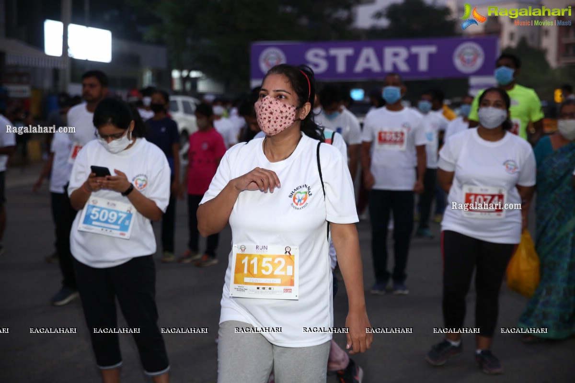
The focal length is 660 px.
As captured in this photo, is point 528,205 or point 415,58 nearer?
point 528,205

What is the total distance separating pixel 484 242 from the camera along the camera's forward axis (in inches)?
191

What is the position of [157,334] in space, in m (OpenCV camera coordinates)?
(-0.79, 0.87, 4.03)

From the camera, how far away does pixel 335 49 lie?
803 inches

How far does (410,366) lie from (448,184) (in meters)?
1.44

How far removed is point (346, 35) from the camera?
49.4m

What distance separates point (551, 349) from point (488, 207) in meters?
1.53

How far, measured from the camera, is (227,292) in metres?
2.96

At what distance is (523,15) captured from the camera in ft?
20.7

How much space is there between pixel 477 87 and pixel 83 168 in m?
14.8

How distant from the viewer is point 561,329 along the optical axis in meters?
5.54

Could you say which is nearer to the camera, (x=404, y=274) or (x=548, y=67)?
(x=404, y=274)

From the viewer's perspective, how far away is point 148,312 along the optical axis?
4.03 metres

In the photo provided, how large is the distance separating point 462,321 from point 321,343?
2588 mm

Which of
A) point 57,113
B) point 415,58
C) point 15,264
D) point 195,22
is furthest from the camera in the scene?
point 195,22

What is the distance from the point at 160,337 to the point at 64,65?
14.1 m

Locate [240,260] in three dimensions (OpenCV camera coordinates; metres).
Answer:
(-0.20, 0.30, 2.87)

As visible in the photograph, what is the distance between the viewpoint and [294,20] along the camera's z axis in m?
39.8

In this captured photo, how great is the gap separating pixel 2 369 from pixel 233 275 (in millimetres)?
2862

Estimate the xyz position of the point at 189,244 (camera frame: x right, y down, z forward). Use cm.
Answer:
(-126, 68, 852)

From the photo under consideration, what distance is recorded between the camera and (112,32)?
49969 mm

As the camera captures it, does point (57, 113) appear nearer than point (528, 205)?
No

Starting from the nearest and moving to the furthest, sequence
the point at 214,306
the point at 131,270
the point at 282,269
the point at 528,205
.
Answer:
1. the point at 282,269
2. the point at 131,270
3. the point at 528,205
4. the point at 214,306
